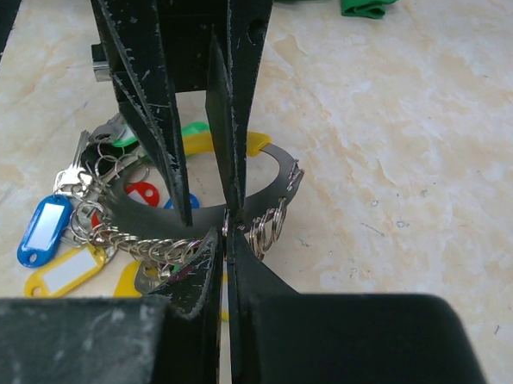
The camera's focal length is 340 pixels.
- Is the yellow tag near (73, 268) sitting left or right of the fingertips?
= left
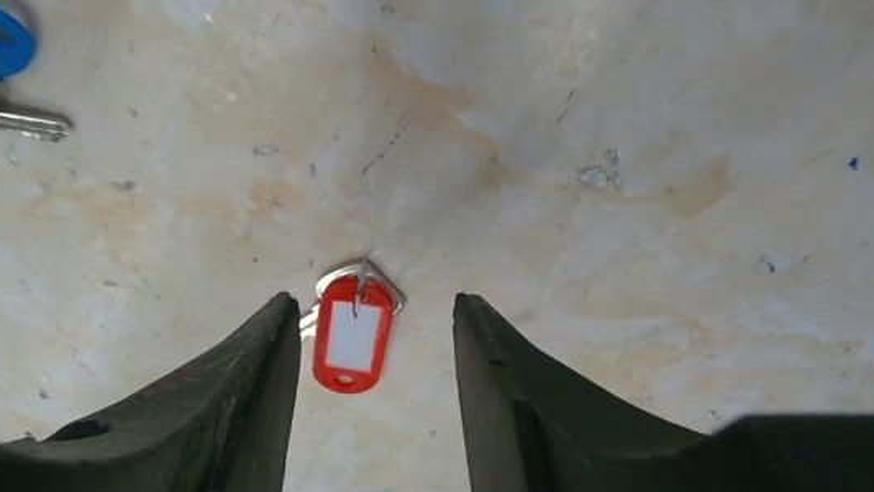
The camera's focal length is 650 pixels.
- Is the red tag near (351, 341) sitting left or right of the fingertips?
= left
